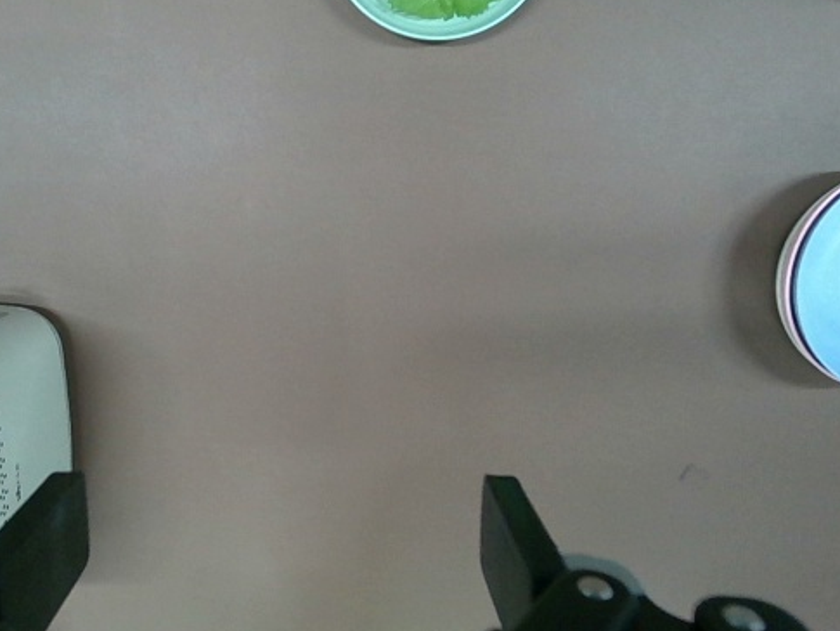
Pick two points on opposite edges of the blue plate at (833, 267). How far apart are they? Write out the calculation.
Real size ≈ 15.5 cm
Opposite edges: (833, 200), (833, 377)
Size in the image = 377 − 200 = 177 px
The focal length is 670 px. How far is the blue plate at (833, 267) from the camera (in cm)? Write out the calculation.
Distance = focal length × real size / size in the image = 670 × 15.5 / 177 = 58.7 cm
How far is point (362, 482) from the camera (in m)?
0.663
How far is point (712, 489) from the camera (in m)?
0.649
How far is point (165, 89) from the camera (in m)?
0.619
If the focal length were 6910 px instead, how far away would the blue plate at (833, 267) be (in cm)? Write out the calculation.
Distance = focal length × real size / size in the image = 6910 × 15.5 / 177 = 605.1 cm
